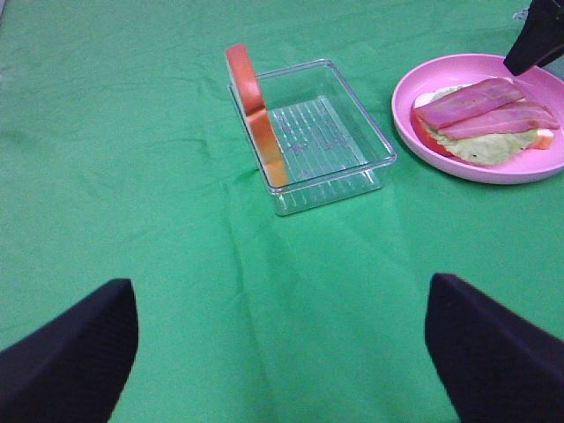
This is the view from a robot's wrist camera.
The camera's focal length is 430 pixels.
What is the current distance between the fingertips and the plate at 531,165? Measured at the fingertips, my distance to the plate at 531,165 is 440mm.
